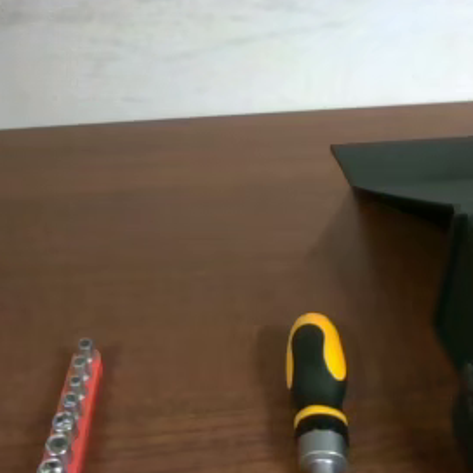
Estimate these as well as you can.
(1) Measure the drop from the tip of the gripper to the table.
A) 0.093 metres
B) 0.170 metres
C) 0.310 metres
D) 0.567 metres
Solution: B
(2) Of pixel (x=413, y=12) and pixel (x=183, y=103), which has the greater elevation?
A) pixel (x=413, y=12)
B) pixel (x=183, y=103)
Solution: A
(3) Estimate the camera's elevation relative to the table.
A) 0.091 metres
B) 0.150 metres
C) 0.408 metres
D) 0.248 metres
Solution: D
